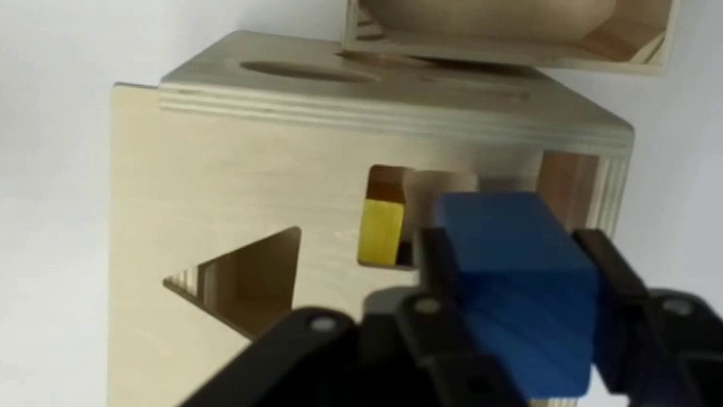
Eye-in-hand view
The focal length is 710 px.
Let me know the depth of the surface at (606,24). [cm] No need to be exact. 33 centimeters.
how far between the surface at (445,254) and the surface at (8,147)
[cm] No need to be exact. 28 centimeters.
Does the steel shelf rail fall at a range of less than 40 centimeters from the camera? I don't see the steel shelf rail anywhere in the frame.
Is the surface at (586,31) or the blue block the nearer one? The blue block.
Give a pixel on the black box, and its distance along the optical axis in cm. This photo doesn't show any black box.
